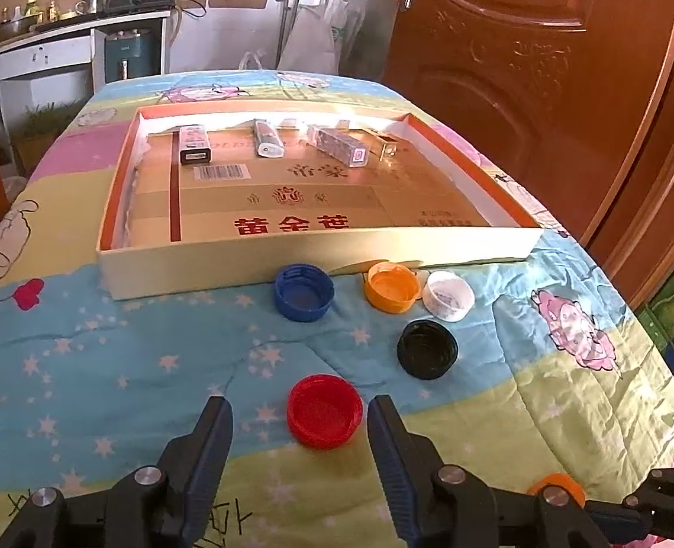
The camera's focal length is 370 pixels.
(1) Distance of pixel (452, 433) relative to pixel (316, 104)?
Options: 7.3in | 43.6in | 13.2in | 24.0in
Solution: 13.2in
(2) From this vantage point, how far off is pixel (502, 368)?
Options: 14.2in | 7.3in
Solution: 7.3in
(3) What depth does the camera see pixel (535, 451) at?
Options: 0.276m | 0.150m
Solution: 0.150m
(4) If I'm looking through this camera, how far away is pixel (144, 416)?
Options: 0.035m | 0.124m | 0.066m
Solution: 0.124m
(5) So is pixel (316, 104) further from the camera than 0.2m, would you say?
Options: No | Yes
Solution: Yes
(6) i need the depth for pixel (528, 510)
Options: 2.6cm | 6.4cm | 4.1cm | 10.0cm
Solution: 6.4cm
